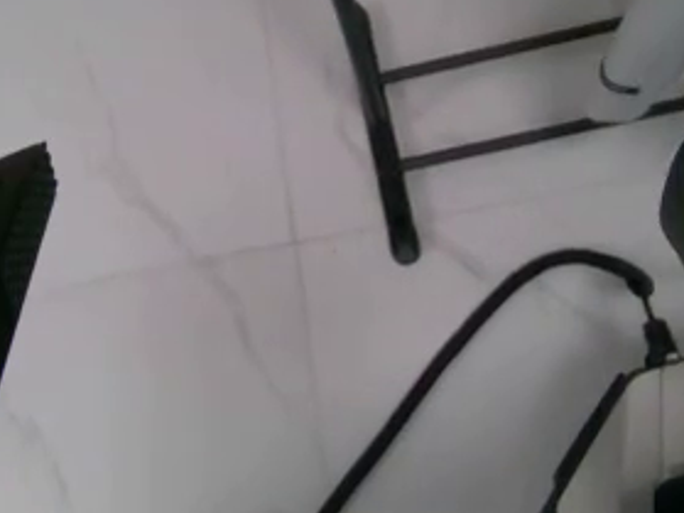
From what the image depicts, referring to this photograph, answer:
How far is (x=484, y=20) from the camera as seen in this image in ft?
3.870

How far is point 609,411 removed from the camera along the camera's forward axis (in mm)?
794

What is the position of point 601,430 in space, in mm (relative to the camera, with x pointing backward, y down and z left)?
(-787, 164, -246)

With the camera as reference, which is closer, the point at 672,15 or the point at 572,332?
the point at 672,15

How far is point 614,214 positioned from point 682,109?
18.0cm

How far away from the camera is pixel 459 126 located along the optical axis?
1142 millimetres

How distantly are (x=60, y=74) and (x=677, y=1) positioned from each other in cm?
95.0

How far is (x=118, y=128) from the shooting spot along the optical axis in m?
1.212

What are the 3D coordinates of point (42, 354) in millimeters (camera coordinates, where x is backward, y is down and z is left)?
(-1129, 140, 427)

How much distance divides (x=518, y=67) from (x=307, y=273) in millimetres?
426

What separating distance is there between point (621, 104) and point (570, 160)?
0.857 ft

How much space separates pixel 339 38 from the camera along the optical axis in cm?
120.3

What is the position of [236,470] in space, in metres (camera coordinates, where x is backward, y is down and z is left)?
(-1.055, 0.276, 0.138)

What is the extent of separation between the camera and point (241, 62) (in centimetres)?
121.7

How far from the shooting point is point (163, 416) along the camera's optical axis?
1.085 meters

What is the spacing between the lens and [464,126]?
1141 mm

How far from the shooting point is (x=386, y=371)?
106.8 cm

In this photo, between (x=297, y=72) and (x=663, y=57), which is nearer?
(x=663, y=57)

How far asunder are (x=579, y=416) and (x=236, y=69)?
2.273ft

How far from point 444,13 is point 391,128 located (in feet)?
0.696

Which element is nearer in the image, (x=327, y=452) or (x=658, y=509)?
(x=658, y=509)
